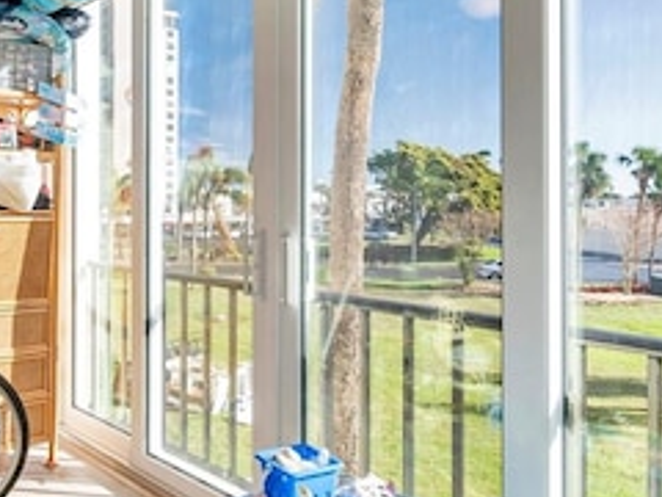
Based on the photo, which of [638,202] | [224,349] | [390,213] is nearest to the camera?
[638,202]

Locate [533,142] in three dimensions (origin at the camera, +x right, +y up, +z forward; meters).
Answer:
(0.48, 0.27, 2.01)

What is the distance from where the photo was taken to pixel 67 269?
3551 millimetres

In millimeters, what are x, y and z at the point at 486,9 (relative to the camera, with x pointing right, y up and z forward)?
(393, 650, 2120)

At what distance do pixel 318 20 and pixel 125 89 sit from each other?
1.25 meters

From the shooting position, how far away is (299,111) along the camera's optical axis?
8.47 feet

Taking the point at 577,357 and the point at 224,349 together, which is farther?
the point at 224,349

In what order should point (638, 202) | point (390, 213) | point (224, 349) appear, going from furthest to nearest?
point (224, 349) > point (390, 213) > point (638, 202)

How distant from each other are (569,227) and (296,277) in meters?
0.93

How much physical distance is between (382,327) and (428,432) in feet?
1.10

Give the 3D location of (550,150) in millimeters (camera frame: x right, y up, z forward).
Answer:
(511, 251, 2007)

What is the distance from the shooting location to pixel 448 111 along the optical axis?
2.23m

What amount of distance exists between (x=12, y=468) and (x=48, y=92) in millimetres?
1659

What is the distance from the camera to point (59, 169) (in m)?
3.37

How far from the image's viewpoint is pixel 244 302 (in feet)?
9.73

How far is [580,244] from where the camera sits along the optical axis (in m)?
2.03

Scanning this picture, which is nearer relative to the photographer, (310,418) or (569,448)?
(569,448)

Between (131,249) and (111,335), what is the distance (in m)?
0.59

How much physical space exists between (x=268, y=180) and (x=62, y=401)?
189cm

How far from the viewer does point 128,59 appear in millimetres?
3332

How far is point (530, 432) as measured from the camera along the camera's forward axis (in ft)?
6.79

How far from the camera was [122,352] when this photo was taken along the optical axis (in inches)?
142

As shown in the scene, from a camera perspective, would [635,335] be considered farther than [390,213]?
No
